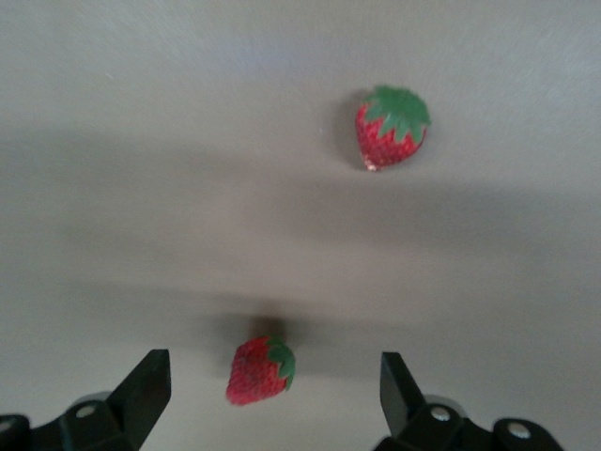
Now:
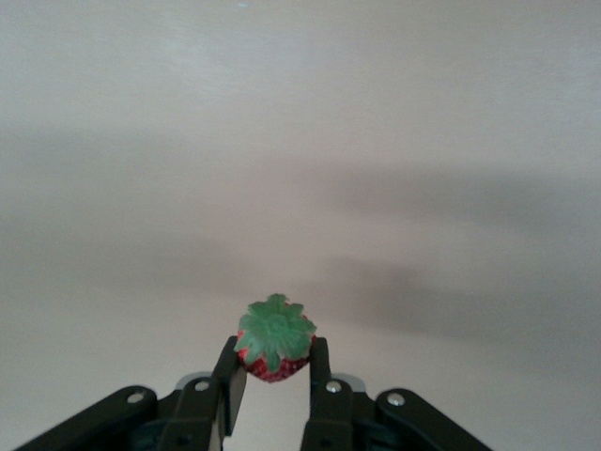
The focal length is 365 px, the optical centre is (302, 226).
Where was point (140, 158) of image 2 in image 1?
out of view
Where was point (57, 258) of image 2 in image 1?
out of view
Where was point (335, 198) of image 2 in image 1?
out of view
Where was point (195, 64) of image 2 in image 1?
out of view
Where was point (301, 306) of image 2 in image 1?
moved
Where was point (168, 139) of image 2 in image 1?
out of view
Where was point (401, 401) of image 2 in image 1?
on the gripper
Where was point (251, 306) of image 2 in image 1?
moved
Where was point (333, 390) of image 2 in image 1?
on the gripper
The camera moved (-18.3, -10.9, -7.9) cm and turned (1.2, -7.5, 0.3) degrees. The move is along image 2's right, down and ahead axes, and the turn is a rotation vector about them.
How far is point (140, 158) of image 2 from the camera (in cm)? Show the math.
In image 1: out of view, so can't triangulate
Estimated depth: about 25.7 cm
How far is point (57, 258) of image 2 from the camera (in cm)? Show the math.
In image 1: out of view, so can't triangulate
Estimated depth: about 29.1 cm
